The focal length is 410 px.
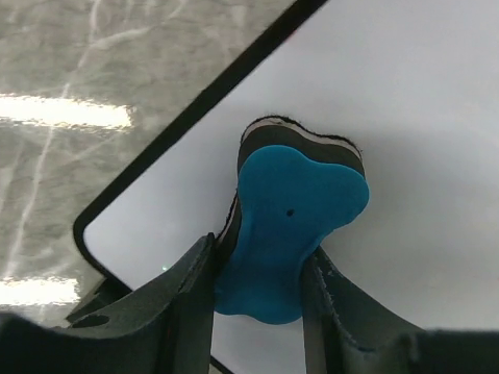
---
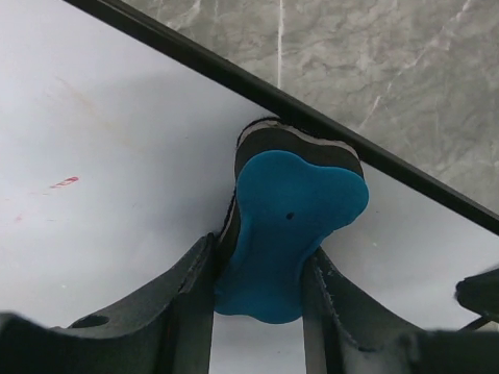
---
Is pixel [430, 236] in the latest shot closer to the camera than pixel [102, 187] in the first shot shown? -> Yes.
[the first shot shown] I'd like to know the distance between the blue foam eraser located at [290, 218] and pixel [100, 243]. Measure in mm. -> 110 mm.
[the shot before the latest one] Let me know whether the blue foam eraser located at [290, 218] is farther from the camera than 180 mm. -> No.
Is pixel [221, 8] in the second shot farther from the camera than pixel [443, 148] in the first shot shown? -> Yes.
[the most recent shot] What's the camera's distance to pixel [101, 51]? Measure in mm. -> 117 mm.
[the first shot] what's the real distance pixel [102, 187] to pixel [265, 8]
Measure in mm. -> 129 mm.
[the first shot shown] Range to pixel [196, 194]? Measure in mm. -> 160 mm.
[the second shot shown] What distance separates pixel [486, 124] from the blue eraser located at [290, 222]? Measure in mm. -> 309 mm.
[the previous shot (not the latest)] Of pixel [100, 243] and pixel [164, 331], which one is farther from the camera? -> Pixel [100, 243].
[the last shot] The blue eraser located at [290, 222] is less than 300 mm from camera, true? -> Yes.
